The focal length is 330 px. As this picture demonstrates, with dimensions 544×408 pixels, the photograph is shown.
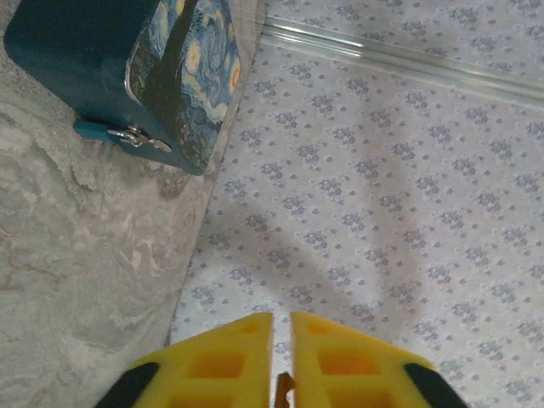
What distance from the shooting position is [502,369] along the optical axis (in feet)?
2.149

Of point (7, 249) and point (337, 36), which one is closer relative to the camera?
point (7, 249)

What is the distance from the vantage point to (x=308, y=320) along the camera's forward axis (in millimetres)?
84

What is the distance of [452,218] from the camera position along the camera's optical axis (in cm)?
69.2

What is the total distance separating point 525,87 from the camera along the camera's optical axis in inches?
27.21

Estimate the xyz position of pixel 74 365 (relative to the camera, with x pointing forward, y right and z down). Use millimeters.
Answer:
(335, -205, 164)

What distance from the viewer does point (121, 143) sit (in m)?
0.287

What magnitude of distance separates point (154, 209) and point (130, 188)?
75 mm

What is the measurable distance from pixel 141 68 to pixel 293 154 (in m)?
0.555

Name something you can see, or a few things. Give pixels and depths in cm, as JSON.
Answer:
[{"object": "key", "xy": [119, 133], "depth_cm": 24.5}]

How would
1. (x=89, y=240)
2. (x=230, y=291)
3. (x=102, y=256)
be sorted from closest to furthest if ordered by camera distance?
(x=89, y=240) < (x=102, y=256) < (x=230, y=291)

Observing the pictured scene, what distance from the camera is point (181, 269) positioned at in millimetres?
596

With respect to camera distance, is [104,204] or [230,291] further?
[230,291]

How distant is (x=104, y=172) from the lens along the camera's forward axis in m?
0.297

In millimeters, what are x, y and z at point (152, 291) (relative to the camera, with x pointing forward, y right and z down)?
(490, -182, 128)

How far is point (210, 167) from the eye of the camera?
601mm

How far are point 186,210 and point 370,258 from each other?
386mm

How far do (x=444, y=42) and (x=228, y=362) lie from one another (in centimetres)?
75.8
